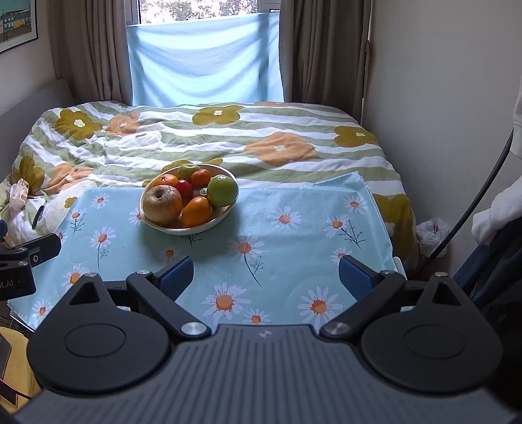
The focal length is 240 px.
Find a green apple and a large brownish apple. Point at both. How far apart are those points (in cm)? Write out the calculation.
Green apple: at (222, 189), depth ≈ 40.7 cm
Large brownish apple: at (162, 203), depth ≈ 38.4 cm
Gap across the image ≈ 10.3 cm
Depth gap = 40.7 − 38.4 = 2.3 cm
Straight-line distance = √(gap across the image² + depth gap²) = √(10.3² + 2.3²) = 10.6 cm
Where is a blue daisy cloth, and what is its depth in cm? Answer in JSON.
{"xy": [286, 235], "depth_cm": 42.2}
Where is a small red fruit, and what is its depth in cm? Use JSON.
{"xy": [185, 187], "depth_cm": 43.9}
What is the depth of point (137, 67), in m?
1.43
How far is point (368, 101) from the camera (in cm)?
133.9
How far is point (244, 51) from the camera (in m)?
1.44
